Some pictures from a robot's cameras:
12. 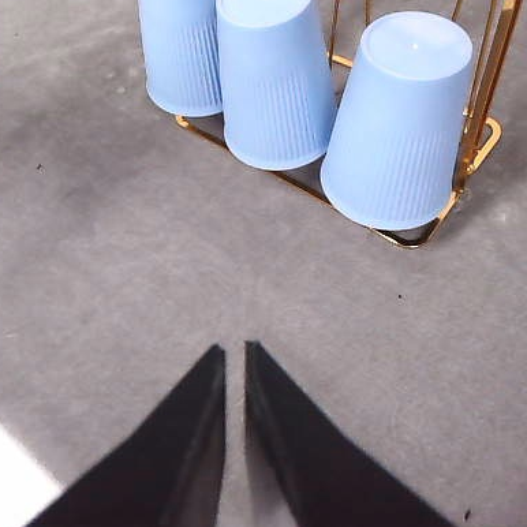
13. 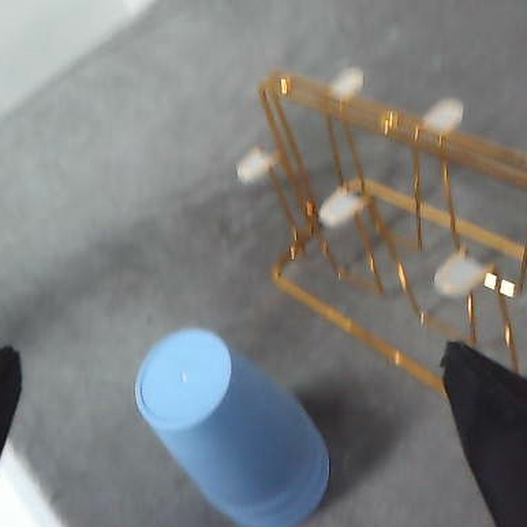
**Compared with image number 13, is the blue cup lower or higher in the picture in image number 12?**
Higher.

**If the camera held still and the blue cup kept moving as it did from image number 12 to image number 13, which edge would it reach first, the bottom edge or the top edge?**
The bottom edge.

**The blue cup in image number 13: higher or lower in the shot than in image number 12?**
Lower.

